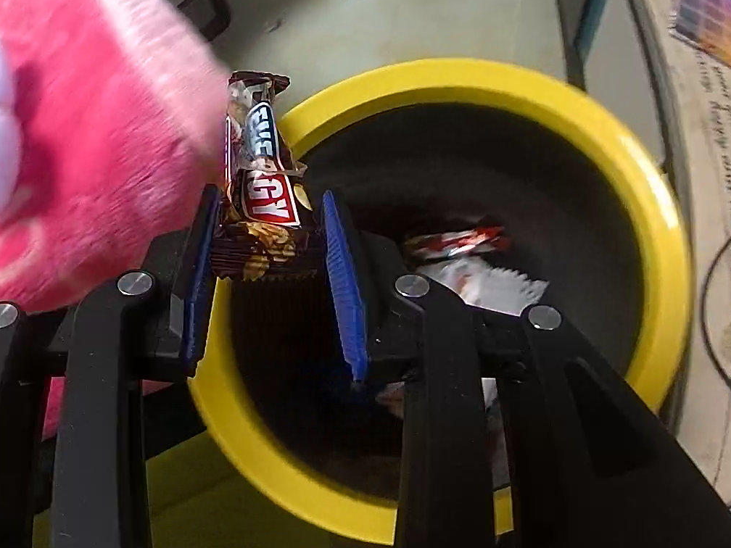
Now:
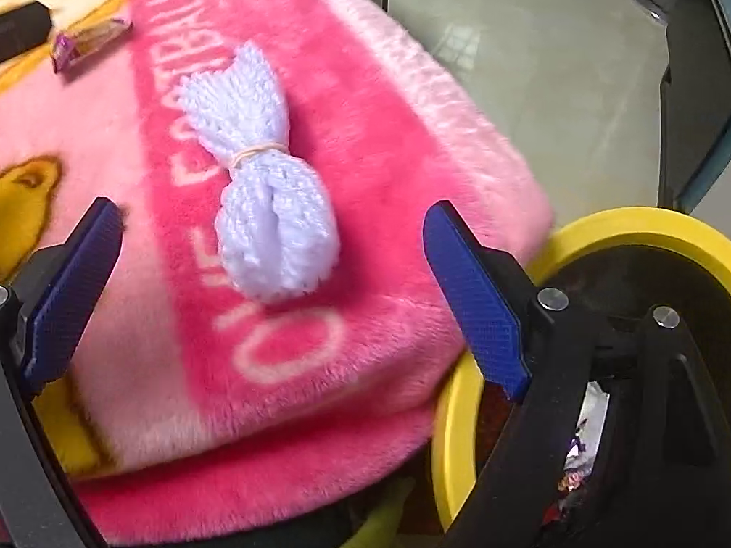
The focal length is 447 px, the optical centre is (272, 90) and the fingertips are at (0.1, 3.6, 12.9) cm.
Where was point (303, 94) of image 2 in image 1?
[44, 56]
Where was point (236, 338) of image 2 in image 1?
out of view
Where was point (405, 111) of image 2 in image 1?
[107, 42]
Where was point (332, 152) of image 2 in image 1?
[53, 95]
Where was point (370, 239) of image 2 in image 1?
[64, 156]
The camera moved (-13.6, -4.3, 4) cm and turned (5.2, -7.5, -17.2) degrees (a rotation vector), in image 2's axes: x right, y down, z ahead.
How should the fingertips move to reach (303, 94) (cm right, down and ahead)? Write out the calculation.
In image 1: (44, 56)
Lens distortion: too large to triangulate
Depth by eye ≈ 27.5 cm
Right of the camera = (x - centre x) · depth / focal length = (303 - 272) · 27.5 / 447 = 1.9 cm
Down from the camera = (y - centre y) · depth / focal length = (94 - 90) · 27.5 / 447 = 0.2 cm
Offset = (right, down, depth) - fingertips = (1.9, 0.2, 27.5) - (0.1, 3.6, 12.9) = (1.8, -3.4, 14.6) cm
Between the fingers? no
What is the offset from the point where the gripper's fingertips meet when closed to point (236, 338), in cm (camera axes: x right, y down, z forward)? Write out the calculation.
In image 1: out of view, so can't triangulate
Depth by eye ≈ 16.3 cm
Right of the camera ≈ -1.5 cm
Down from the camera ≈ 10.2 cm
Offset = (right, down, depth) - fingertips = (-1.5, 10.2, 16.3) - (0.1, 3.6, 12.9) = (-1.6, 6.6, 3.4) cm
Between the fingers? no
